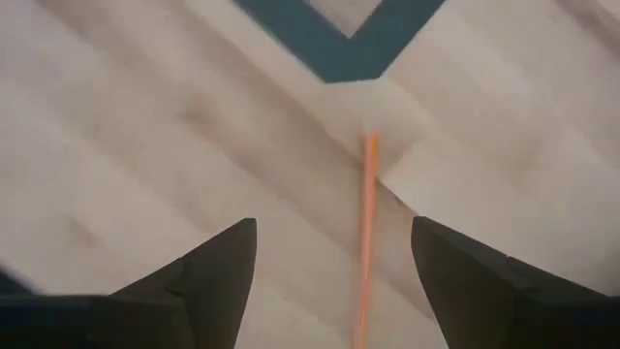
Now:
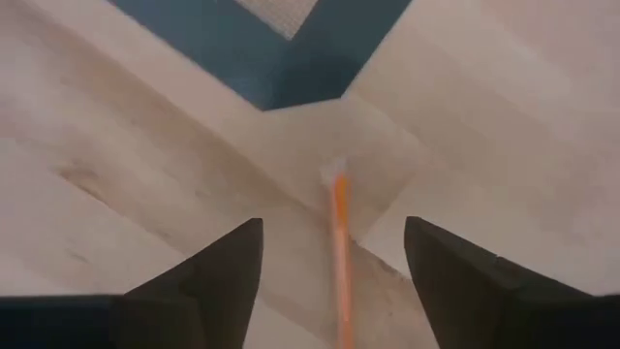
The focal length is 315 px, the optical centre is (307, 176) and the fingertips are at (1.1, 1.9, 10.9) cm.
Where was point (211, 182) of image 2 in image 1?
[285, 130]
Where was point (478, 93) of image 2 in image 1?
[470, 84]
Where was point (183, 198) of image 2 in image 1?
[264, 139]
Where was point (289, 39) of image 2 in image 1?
[348, 38]
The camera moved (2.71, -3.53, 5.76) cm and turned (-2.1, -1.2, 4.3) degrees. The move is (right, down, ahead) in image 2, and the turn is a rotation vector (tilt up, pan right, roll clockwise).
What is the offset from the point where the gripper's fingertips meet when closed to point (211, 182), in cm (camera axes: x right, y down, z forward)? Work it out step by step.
Match in image 1: (285, 130)
Lens distortion: small
Corrected for the turn = (285, 130) rotated by (2.1, 1.2, -4.3) degrees = (288, 120)
Parallax in x = 288 - 211 = 77 px
Pixels from centre = 288 - 307 = -19 px
Depth = (focal length * move right - pixels from centre * move ahead) / parallax = (315 * 2.71 - (-19) * 5.76) / 77 = (853.65 - (-109.44)) / 77 = 963.09 / 77 = 12.5 cm
Right of the camera = (x - centre x) * depth / focal length = (211 - 307) * 12.5 / 315 = -3.8 cm
Down from the camera = (y - centre y) * depth / focal length = (182 - 176) * 12.5 / 315 = 0.2 cm
Offset = (right, down, depth) - fingertips = (-3.8, 0.2, 12.5) - (1.1, 1.9, 10.9) = (-4.9, -1.7, 1.6) cm
Would the fingertips close on that exact spot? no
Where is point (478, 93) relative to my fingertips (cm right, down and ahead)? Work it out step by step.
Match in image 1: (470, 84)
Lens distortion: small
Corrected for the turn = (470, 84) rotated by (2.1, 1.2, -4.3) degrees = (473, 58)
Parallax in y = 58 - 93 = -35 px
Pixels from centre = 58 - 176 = -118 px
Depth = (focal length * move down - pixels from centre * move ahead) / parallax = (315 * (-3.53) - (-118) * 5.76) / (-35) = (-1111.95 - (-679.68)) / (-35) = -432.27 / (-35) = 12.4 cm
Right of the camera = (x - centre x) * depth / focal length = (478 - 307) * 12.4 / 315 = 6.7 cm
Down from the camera = (y - centre y) * depth / focal length = (93 - 176) * 12.4 / 315 = -3.3 cm
Offset = (right, down, depth) - fingertips = (6.7, -3.3, 12.4) - (1.1, 1.9, 10.9) = (5.6, -5.2, 1.5) cm
Would the fingertips close on that exact spot? no
